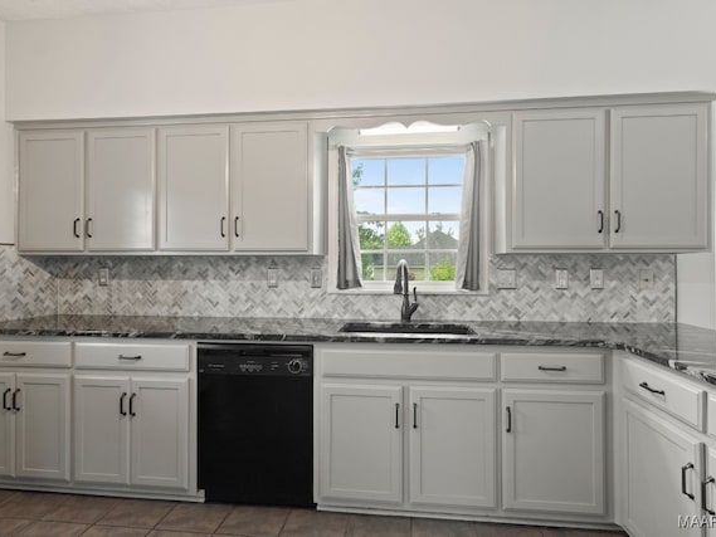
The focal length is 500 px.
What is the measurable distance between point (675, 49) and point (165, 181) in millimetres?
2938

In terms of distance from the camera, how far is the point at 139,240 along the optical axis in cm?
301

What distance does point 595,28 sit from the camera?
2.71 m

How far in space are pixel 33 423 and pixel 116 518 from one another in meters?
0.74

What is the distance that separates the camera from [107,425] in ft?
8.74

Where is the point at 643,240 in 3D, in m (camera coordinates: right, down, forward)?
(1.51, -0.15, 2.63)

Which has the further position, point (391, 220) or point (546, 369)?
point (391, 220)

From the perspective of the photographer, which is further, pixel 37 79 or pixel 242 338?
pixel 37 79

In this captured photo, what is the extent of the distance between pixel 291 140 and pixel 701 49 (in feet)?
7.42

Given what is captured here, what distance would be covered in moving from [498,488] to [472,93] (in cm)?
207

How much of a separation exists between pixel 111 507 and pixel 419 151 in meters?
2.72

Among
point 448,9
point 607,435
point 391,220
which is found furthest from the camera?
point 391,220

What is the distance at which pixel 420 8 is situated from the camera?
9.25ft

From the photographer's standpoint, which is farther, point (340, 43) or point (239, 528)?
point (340, 43)

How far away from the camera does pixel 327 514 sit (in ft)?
8.22

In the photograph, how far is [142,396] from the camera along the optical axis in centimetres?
263

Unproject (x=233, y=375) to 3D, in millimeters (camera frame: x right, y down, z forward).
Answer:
(-641, 550, 2552)

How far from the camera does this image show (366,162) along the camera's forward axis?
335cm

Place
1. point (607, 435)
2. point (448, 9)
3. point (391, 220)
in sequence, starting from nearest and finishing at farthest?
1. point (607, 435)
2. point (448, 9)
3. point (391, 220)

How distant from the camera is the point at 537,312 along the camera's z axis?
3.05 metres

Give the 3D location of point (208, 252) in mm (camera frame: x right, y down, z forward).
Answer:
(-896, -98, 2969)

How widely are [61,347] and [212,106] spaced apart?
1606 mm

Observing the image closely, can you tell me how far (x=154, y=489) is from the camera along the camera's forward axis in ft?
8.67
